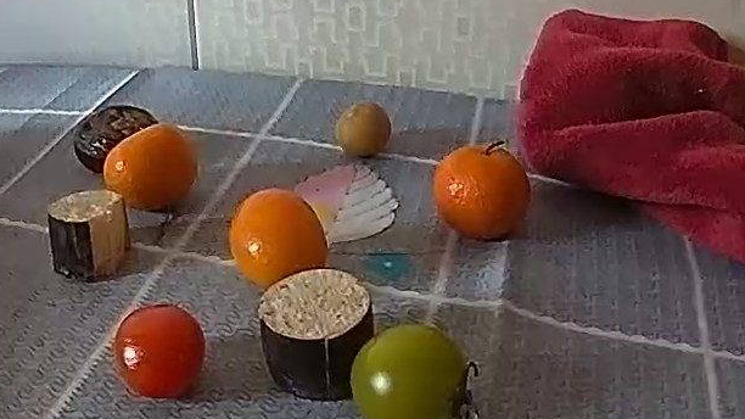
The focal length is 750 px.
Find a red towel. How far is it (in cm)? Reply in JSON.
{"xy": [647, 112], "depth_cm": 29.3}
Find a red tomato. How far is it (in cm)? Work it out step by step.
Pixel: (160, 344)
Opposite edges: (158, 305), (158, 397)
Span in pixels = 397 - 305 = 92 px
Physical span ≈ 2.8 cm
Distance from the camera = focal length · physical span / span in pixels = 750 · 2.8 / 92 = 22.8 cm
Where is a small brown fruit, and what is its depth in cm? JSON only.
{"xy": [362, 129], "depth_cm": 34.0}
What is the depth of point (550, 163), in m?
0.305
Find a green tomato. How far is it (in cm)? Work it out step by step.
Pixel: (409, 376)
Opposite edges: (352, 382), (469, 382)
Span in pixels = 469 - 352 = 117 px
Physical span ≈ 3.3 cm
Distance from the camera = focal length · physical span / span in pixels = 750 · 3.3 / 117 = 21.2 cm
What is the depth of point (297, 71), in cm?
44.2
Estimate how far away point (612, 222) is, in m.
0.305
